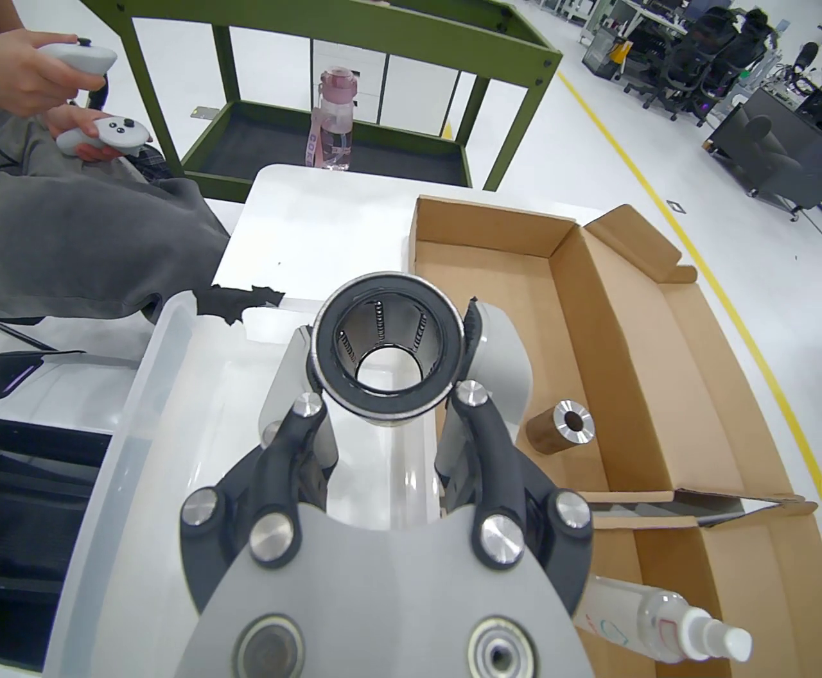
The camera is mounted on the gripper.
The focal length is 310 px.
Jaw opening for the short steel cylinder?
Answer:
38 millimetres
Measure the straight-line distance from the short steel cylinder at [558, 425] to the green cart at [361, 39].
Answer:
562 millimetres
The short steel cylinder, length end to end?
Answer:
62 millimetres
How far back from the lens is the pink bottle at [334, 122]?
Answer:
683 millimetres
